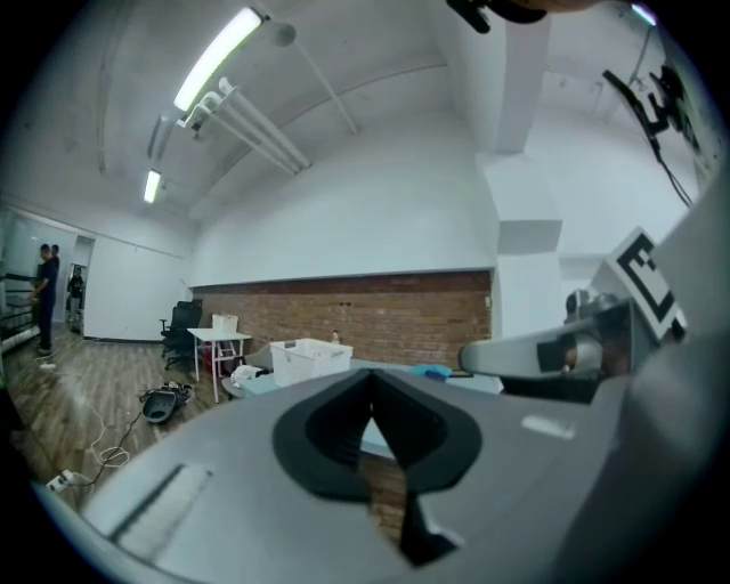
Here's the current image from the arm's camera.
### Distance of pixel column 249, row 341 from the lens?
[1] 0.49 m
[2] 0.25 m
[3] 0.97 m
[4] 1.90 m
4

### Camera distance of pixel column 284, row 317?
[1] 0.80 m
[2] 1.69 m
2

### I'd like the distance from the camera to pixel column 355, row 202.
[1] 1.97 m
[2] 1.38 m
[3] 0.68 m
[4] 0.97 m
2

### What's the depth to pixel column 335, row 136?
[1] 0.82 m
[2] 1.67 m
2

